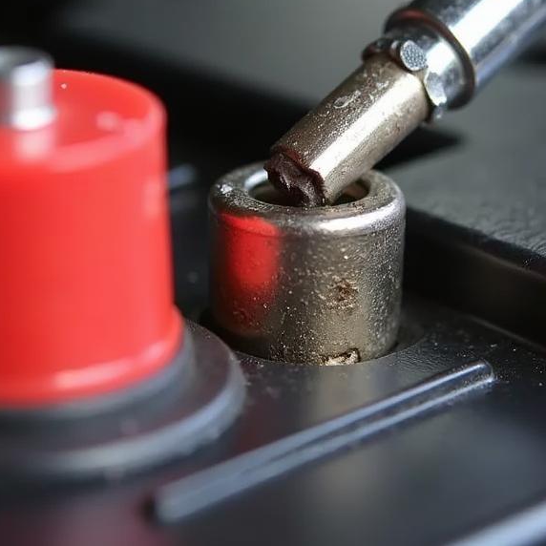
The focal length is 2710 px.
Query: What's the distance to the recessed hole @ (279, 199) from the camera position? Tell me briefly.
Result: Depth: 25.8 cm.
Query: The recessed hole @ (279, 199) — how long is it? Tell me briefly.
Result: 1.1 cm.
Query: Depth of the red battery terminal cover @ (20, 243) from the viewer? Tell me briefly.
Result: Around 22.4 cm.
